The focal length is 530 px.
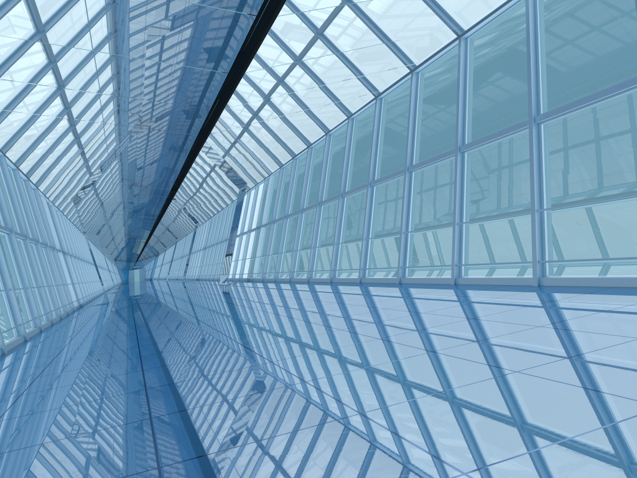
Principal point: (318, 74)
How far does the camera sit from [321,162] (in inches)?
1442

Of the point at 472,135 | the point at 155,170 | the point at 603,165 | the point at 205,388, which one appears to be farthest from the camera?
the point at 603,165

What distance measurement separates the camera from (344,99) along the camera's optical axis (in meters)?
12.9

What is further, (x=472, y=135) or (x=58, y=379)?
(x=472, y=135)

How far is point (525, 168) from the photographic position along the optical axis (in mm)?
45583

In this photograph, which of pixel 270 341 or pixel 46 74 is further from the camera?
pixel 46 74

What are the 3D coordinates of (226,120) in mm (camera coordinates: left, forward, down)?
(1897, 10818, 937)

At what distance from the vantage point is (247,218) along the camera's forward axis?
79.3 feet

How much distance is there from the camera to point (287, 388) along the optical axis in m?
3.48

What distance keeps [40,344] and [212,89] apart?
5120 mm

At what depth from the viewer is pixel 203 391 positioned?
3.74m

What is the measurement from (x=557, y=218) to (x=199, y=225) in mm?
30013

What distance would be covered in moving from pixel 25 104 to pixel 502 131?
8699 mm

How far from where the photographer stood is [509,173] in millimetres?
44423

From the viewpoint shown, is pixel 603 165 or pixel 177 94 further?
pixel 603 165

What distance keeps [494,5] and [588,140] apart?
46.5 meters

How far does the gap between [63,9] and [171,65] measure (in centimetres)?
183

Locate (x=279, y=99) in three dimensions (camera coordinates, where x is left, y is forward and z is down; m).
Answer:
(0.78, 10.63, 0.51)

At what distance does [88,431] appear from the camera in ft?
10.4

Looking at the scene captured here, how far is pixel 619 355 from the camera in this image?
314 centimetres

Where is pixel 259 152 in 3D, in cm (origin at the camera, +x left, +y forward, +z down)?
(187, 1655, 243)

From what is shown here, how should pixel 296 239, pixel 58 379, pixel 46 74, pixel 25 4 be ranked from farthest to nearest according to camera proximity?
1. pixel 296 239
2. pixel 46 74
3. pixel 25 4
4. pixel 58 379

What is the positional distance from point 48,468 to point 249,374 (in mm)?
1731
